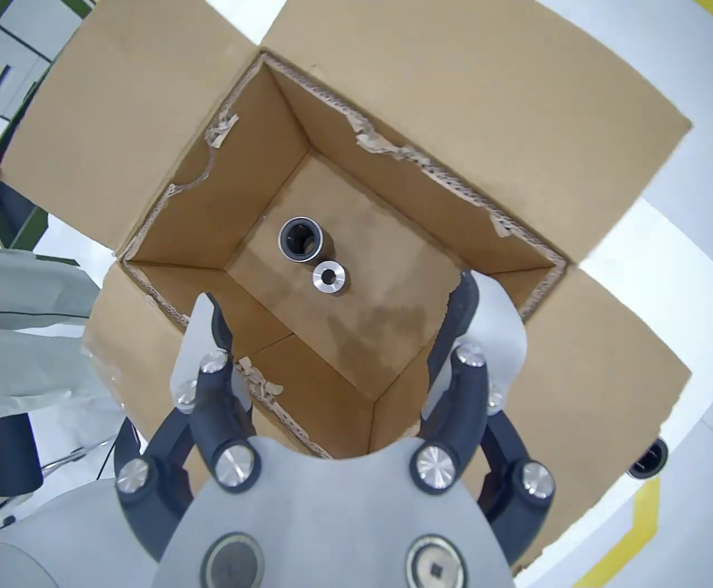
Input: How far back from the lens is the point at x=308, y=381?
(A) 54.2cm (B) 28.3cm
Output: B
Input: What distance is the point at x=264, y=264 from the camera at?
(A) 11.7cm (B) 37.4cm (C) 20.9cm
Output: B
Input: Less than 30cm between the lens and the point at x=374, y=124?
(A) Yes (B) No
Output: A
